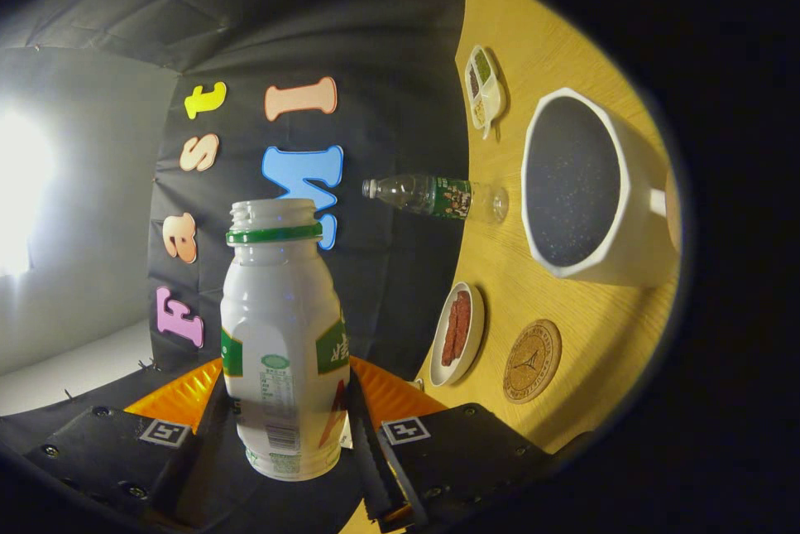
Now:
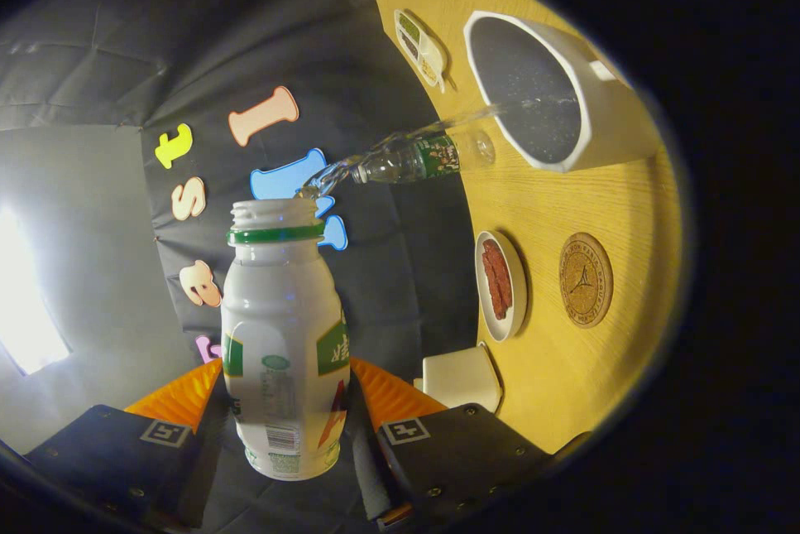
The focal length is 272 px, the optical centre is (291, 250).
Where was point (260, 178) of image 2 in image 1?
[274, 155]
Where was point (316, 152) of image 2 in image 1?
[337, 150]
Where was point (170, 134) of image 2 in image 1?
[206, 88]
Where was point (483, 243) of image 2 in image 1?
[458, 292]
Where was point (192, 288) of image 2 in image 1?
[171, 238]
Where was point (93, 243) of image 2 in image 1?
[91, 171]
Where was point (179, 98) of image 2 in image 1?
[227, 58]
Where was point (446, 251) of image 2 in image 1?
[420, 282]
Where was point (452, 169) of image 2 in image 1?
[458, 215]
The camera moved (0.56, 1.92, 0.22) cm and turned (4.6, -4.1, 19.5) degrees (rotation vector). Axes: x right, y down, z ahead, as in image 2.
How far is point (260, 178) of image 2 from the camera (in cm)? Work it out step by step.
Match in image 1: (274, 155)
Lens distortion: too large to triangulate
Estimated depth ~ 89.1 cm
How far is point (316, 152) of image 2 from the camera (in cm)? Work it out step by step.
Match in image 1: (337, 150)
Lens distortion: too large to triangulate
Estimated depth ~ 78.3 cm
